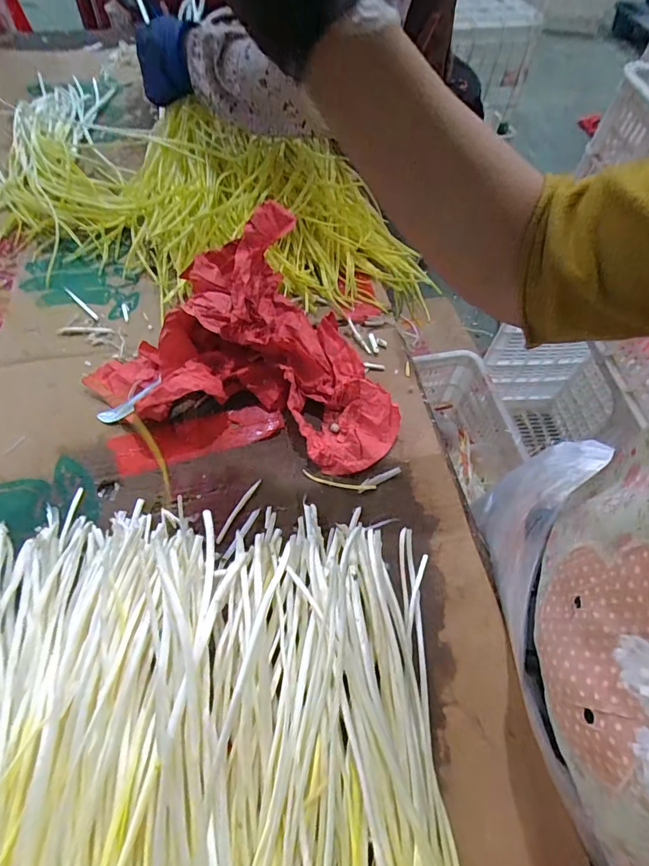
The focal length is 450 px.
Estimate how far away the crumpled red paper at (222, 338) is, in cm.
45.1
